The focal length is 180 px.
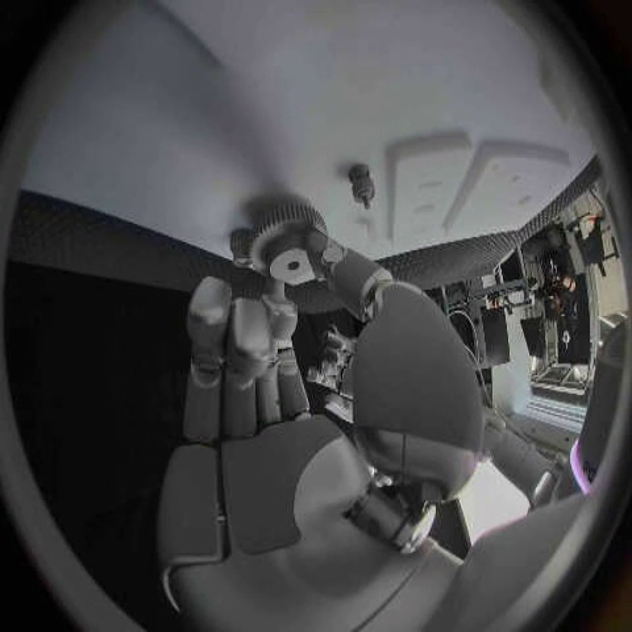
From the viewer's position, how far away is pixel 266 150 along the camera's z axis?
7.4 cm

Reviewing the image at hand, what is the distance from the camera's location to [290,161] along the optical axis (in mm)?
83

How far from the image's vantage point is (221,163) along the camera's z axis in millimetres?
73

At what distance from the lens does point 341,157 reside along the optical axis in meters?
0.084

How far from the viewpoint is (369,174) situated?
0.092 metres

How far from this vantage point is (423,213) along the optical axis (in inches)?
4.95

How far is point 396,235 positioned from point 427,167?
3.31 inches

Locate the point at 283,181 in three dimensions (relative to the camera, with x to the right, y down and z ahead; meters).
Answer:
(-0.016, -0.065, 0.095)

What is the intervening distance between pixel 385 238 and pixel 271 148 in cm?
15.0

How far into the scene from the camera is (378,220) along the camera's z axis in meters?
0.148

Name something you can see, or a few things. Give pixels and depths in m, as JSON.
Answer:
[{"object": "small toothed gear", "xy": [287, 252], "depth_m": 0.115}, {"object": "short peg", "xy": [360, 182], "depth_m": 0.089}]

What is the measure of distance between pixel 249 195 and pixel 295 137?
0.147 ft

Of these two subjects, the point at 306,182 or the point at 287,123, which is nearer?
the point at 287,123

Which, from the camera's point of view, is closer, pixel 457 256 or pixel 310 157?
pixel 310 157

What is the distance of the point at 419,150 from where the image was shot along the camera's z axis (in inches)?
2.75

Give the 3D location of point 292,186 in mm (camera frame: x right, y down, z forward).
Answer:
(-11, -65, 101)

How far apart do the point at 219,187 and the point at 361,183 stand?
84 mm
